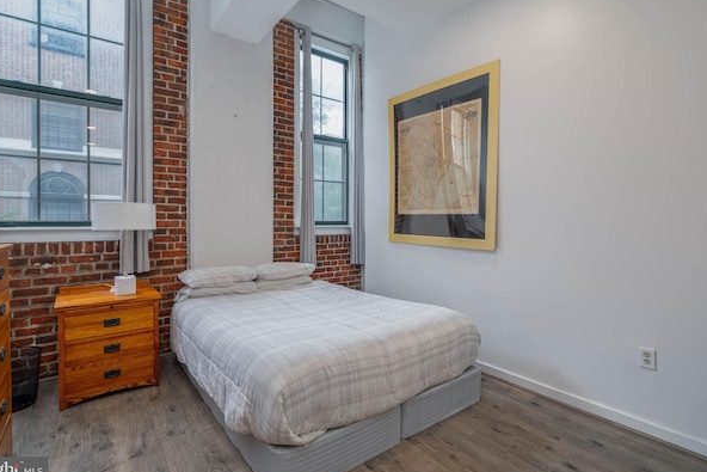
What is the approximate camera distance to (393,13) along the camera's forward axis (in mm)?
2954

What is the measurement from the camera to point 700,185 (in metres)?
1.83

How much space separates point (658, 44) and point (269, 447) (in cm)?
278

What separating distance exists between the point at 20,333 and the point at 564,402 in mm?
3621

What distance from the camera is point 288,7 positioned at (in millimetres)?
2772

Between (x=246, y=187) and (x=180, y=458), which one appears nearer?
(x=180, y=458)

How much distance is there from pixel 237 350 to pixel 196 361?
54cm

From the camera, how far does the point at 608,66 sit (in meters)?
2.13

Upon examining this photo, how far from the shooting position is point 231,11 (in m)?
2.84

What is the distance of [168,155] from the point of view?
2.97 meters

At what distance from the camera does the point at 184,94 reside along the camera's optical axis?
3.03 metres

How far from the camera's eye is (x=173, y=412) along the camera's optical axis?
2164 mm

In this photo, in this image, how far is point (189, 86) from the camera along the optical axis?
3039 mm

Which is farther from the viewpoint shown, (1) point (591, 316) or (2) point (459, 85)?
(2) point (459, 85)

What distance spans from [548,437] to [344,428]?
45.3 inches

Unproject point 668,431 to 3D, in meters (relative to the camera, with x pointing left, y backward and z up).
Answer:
(-1.65, -1.96, -1.03)

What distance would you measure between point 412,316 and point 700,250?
148 centimetres

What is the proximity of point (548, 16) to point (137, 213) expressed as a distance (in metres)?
3.01

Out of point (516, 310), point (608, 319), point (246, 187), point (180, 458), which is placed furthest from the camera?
point (246, 187)

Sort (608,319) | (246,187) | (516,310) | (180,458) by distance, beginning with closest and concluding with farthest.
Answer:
(180,458)
(608,319)
(516,310)
(246,187)

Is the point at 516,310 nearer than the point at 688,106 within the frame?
No

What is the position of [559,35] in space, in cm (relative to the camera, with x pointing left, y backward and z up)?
(-133, -235, 130)

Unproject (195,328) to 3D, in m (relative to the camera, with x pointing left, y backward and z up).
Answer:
(0.97, -2.21, -0.56)
